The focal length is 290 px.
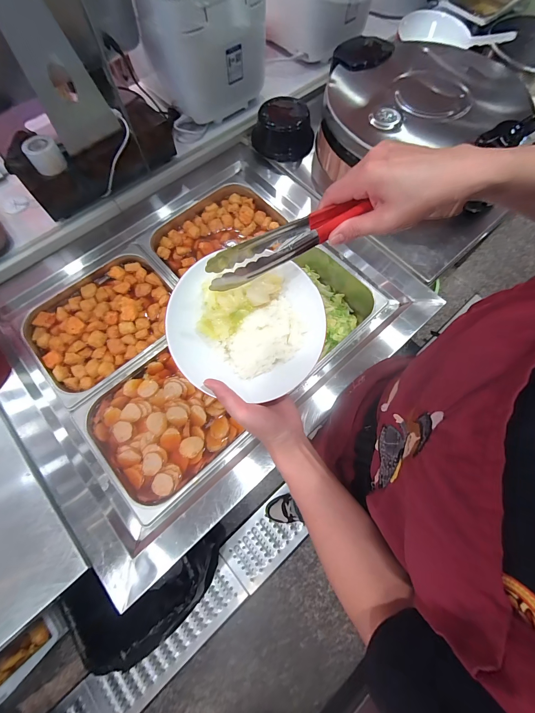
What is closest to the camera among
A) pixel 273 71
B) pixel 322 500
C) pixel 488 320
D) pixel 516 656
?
pixel 516 656

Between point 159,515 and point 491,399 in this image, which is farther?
point 159,515

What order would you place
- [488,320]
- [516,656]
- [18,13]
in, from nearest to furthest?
[516,656]
[488,320]
[18,13]

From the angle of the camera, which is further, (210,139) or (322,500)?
(210,139)

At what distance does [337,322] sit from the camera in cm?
70.3

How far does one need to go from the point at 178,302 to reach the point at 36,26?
2.024ft

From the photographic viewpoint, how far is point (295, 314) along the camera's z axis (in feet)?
1.296

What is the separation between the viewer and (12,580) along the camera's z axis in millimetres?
449

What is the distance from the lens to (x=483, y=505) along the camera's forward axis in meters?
0.141

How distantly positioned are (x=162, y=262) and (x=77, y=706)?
4.864ft

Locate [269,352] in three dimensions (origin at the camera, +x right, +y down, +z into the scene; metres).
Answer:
(0.003, -0.006, 0.381)

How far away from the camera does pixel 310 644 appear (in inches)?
40.34

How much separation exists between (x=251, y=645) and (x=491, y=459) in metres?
1.328

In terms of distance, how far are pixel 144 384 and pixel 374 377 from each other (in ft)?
1.423

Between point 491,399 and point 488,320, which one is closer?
point 491,399

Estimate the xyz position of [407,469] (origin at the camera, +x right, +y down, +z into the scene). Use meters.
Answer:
(0.097, 0.078, 0.202)

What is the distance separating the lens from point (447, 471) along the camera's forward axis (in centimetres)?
16.5

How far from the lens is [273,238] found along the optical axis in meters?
0.339

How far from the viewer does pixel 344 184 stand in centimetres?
29.0

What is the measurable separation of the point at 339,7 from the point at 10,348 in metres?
1.265

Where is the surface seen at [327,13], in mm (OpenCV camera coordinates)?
(174, -1002, 858)

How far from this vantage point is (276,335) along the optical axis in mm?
383

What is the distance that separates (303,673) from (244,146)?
5.459 ft
